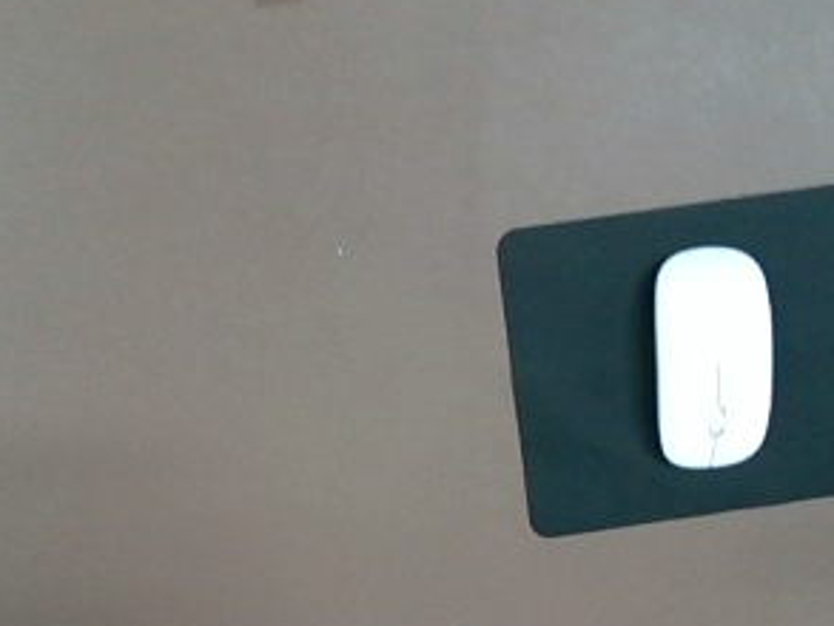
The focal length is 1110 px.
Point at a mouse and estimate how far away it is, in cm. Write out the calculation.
Position in the image: (713, 305)
Edges: (709, 245), (719, 467)
Span in pixels = sqrt((719 - 709)**2 + (467 - 245)**2) = 222 px
Real span ~ 11.5 cm
Depth = focal length * real span / span in pixels = 1110 * 11.5 / 222 = 57.5 cm
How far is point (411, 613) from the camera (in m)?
0.594
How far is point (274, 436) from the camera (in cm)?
57.1
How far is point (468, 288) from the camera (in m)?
0.558
